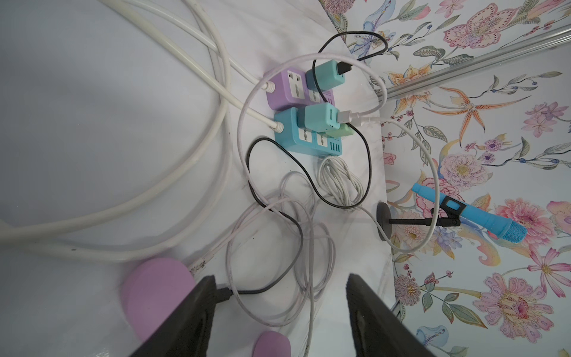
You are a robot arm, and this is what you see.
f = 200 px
Operator: The plug seen at [330, 78] — left of the gripper or not? (yes/no)
Robot: No.
Operator: What's the depth to the plug seen at [330, 78]?
Robot: Approximately 11 in.
Operator: Please tell me how far I should go up or down in the gripper's own frame to center on the plug seen at [330, 78].
Robot: Up by 3 in.
Operator: Is the closest approach of the TCP's axis to the teal power strip seen at [300, 140] within 0.5 in? (yes/no)
Robot: No.
Operator: Is the purple power strip seen at [292, 93] left or right of the robot hand?
Robot: Right.
